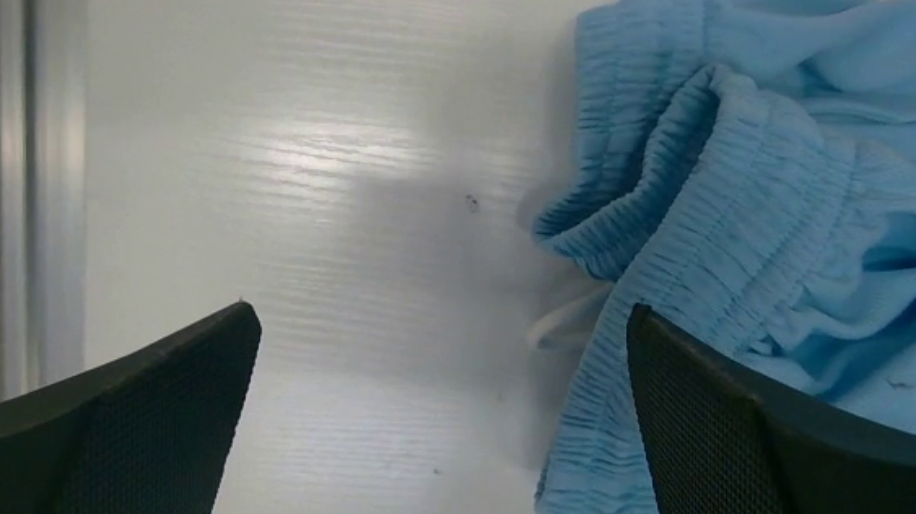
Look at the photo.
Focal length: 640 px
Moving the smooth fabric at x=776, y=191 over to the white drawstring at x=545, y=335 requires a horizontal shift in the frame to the left.
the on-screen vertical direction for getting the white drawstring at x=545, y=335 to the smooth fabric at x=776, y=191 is up
